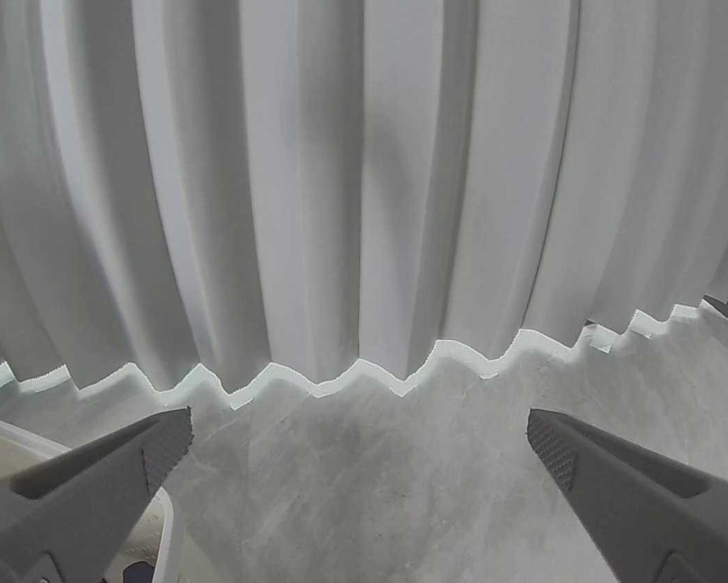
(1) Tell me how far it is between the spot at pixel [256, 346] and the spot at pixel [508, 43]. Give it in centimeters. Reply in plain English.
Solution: Straight line: 79.7 centimetres.
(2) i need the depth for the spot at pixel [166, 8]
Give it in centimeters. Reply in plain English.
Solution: Its depth is about 37.0 centimetres.
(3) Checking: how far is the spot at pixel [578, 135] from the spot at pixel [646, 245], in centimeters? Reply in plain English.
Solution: Best guess: 37.3 centimetres.
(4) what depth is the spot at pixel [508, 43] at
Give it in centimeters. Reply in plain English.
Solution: Approximately 51.6 centimetres.
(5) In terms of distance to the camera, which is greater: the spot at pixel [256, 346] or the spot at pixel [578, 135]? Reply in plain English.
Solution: The spot at pixel [256, 346], by depth.
